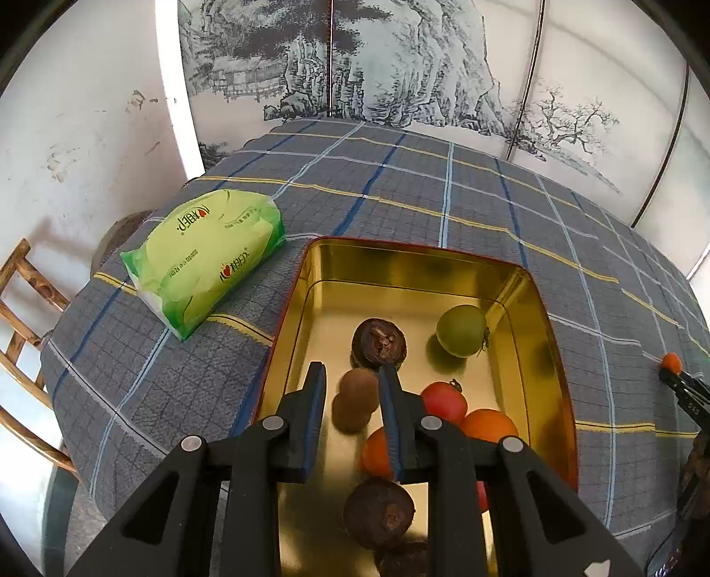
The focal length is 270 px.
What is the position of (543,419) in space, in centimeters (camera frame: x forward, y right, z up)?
(13.8, 12.9, -7.9)

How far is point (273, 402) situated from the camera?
0.448 ft

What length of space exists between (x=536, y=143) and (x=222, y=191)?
2.431 feet

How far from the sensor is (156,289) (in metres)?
0.15

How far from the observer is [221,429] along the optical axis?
0.476 feet

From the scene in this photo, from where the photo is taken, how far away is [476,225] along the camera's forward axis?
0.30 m

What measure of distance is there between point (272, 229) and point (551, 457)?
0.890 feet

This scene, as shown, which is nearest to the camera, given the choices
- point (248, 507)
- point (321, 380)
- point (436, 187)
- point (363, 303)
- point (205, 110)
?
point (248, 507)

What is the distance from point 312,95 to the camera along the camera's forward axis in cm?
57.0

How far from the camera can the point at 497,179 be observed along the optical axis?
0.40 meters

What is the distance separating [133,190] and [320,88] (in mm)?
660

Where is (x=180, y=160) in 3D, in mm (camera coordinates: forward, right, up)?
(762, -637, 521)

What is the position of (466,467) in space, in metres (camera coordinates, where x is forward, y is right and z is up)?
(0.052, 0.027, -0.039)

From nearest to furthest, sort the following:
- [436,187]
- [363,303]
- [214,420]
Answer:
[214,420]
[363,303]
[436,187]

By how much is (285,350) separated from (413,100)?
2.229ft

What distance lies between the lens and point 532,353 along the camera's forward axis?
168 mm

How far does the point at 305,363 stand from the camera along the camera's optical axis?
7.20 inches

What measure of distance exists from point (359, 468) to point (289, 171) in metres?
0.37

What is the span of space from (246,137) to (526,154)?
32.42 inches

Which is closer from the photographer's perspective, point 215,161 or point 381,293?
point 381,293

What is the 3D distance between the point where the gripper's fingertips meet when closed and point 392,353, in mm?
46

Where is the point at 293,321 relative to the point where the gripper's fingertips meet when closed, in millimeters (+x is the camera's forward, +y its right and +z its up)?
(36, -37, 23)

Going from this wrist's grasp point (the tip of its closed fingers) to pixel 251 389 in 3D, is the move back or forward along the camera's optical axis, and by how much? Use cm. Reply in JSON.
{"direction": "forward", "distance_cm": 3.4}

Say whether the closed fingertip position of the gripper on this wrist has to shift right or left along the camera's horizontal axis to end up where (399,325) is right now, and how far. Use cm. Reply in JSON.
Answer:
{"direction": "right", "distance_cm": 3.6}

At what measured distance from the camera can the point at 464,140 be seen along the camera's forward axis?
581mm

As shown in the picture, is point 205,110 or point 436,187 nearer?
point 436,187
